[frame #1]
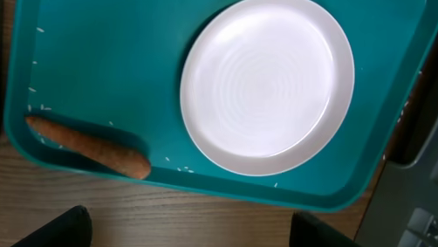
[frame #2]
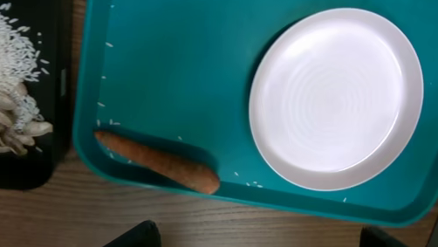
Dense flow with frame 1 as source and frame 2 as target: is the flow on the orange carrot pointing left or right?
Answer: Right
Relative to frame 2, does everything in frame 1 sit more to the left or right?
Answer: Left
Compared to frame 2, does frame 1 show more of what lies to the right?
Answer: Yes
